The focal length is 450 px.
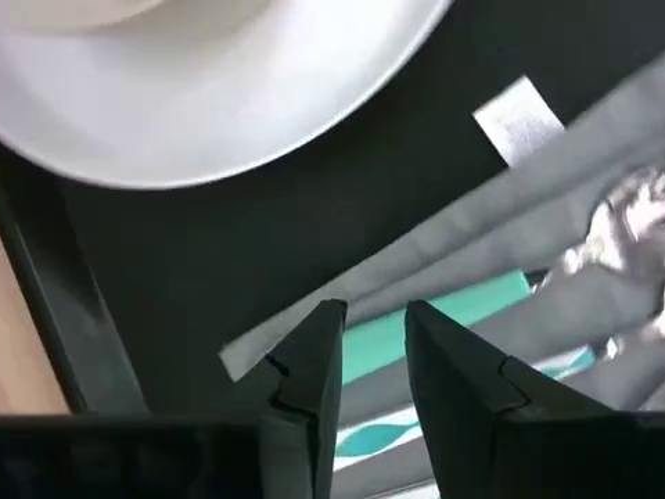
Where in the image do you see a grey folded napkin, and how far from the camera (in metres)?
(481, 264), 0.173 metres

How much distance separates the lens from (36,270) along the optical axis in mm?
200

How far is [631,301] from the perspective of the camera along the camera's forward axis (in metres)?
0.162

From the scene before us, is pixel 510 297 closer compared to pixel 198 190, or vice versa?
pixel 510 297

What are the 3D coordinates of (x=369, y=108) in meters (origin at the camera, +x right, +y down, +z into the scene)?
(0.015, -0.058, 0.186)

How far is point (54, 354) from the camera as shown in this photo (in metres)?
0.195

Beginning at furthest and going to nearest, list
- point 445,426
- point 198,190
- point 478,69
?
point 198,190 > point 478,69 > point 445,426

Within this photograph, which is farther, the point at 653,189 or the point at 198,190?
the point at 198,190

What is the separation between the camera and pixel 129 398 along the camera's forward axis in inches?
8.13

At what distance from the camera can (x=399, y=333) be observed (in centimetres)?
17.2

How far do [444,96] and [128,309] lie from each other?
169mm

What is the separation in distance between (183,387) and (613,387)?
176 mm

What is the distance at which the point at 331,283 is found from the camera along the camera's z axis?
18.5 cm

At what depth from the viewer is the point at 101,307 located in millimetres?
213

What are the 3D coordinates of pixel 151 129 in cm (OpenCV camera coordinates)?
(-7.7, -5.1, 19.4)

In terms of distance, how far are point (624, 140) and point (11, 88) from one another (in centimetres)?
24.8

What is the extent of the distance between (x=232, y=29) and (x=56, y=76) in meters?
0.082

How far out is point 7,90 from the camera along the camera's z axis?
195 millimetres
